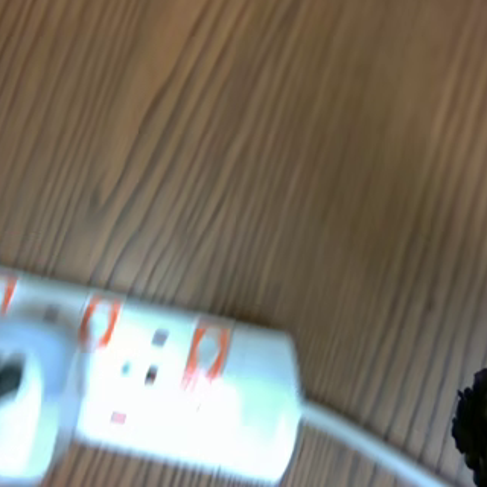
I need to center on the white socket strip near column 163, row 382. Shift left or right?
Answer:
Left.
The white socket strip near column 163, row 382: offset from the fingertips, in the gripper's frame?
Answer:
Left: 3.2 cm, then down: 9.8 cm, then forward: 10.5 cm.
